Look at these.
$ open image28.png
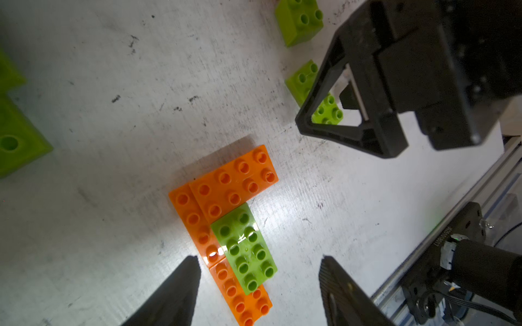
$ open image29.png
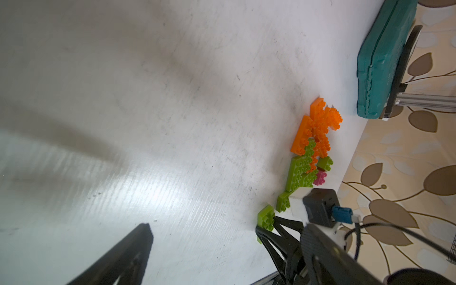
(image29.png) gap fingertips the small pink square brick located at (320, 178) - 363 mm
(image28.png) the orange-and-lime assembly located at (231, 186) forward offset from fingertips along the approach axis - 51 mm
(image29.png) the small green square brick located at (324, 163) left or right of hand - right
